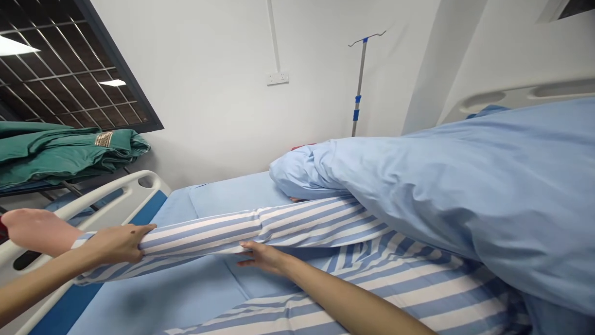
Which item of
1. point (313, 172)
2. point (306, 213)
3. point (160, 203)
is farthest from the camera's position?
point (160, 203)

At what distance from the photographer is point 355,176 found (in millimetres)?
399

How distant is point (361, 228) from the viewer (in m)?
0.426

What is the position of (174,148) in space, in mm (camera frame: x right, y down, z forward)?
(-932, -200, 949)

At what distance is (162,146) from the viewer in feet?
3.015

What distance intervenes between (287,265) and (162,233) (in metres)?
0.267

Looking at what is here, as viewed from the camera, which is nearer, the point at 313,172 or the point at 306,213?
the point at 306,213

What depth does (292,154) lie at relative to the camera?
2.054 feet

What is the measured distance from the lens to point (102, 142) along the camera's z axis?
565mm

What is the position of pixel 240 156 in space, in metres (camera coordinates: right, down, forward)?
(-0.438, -0.109, 1.097)

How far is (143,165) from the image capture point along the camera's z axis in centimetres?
89.6

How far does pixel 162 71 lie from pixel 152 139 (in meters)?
0.655

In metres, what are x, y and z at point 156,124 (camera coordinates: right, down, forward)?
(-1.025, -0.425, 0.879)

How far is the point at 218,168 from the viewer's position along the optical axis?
1064mm

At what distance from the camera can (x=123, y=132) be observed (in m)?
0.695

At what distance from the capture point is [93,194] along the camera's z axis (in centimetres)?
29.8

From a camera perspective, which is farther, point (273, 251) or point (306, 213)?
point (306, 213)

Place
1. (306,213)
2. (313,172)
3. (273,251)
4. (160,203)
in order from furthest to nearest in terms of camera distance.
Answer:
1. (160,203)
2. (313,172)
3. (306,213)
4. (273,251)

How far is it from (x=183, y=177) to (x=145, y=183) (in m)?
0.365

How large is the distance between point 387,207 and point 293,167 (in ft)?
0.996

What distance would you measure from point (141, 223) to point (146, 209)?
3.11 inches

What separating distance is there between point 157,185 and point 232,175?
1.697 feet

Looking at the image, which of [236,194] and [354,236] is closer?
[354,236]
